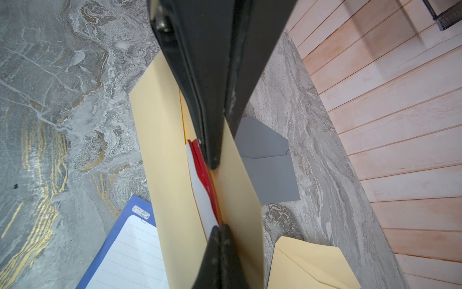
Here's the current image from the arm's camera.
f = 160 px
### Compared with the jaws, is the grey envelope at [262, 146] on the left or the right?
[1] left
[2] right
2

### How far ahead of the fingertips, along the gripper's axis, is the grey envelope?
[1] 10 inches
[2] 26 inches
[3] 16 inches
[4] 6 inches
1

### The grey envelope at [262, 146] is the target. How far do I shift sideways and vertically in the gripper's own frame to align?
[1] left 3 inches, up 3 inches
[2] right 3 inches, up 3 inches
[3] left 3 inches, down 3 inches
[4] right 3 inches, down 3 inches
4

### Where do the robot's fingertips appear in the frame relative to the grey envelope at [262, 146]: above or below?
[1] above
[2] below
2

